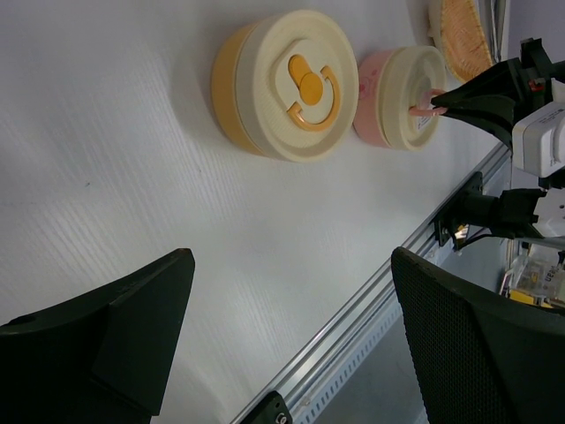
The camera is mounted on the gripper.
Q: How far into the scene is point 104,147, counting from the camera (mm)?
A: 239 mm
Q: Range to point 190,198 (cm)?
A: 29.2 cm
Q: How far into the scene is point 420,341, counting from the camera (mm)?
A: 116 mm
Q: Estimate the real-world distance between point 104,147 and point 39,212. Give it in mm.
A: 59 mm
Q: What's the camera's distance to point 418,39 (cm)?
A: 47.7 cm
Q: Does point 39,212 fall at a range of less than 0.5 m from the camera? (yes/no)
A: yes
